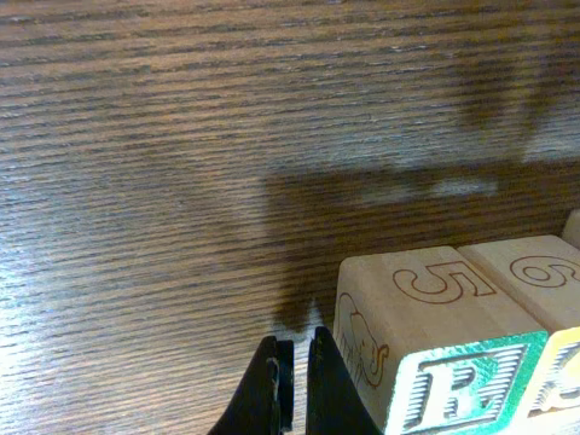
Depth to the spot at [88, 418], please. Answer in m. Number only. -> 0.098
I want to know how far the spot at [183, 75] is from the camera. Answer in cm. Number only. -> 6.7
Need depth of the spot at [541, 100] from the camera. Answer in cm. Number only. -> 8.5
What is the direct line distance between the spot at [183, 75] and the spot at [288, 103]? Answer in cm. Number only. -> 1.9
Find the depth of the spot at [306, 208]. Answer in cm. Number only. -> 8.4
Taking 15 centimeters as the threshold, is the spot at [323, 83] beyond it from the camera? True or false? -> false
